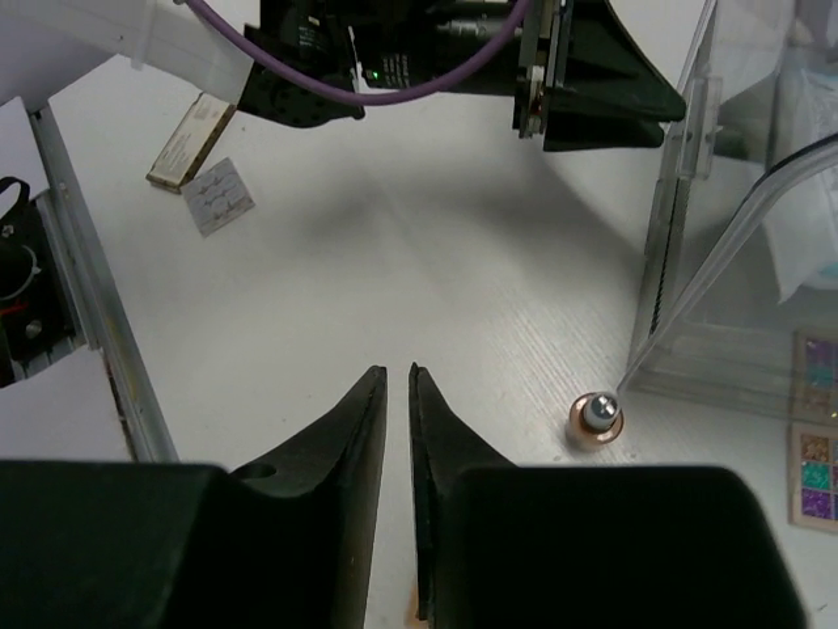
Is the glitter palette at 813,459 inside 60 cm of the manipulator's finger tips? Yes or no?
Answer: Yes.
